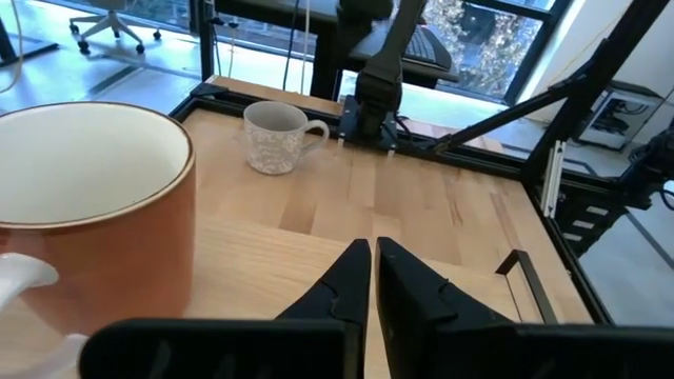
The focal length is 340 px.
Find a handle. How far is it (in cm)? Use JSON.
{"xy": [319, 142], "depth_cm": 68.3}
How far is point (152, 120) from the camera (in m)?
0.18
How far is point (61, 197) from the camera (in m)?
0.18
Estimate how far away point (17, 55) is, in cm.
234.4
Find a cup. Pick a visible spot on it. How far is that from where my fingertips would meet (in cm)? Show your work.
Where the fingertips would meet: pixel (371, 252), depth: about 11.0 cm
Cup: pixel (275, 137), depth: about 54.3 cm
Forward = object depth - fingertip depth = 54.3 - 11.0 = 43.3 cm
Right of the fingertips: about -11.3 cm
Down from the fingertips: about -10.7 cm
Distance = sqrt(forward^2 + right^2 + down^2) = sqrt(43.3^2 + (-11.3)^2 + (-10.7)^2) = 46.0 cm
